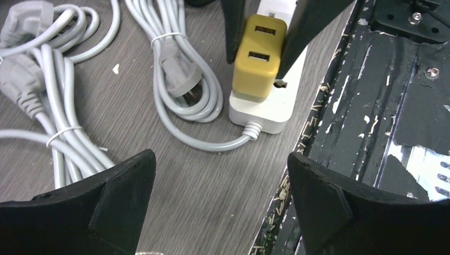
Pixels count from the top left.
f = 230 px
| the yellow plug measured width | 25 millimeters |
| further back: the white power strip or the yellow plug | the white power strip |
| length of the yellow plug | 55 millimeters |
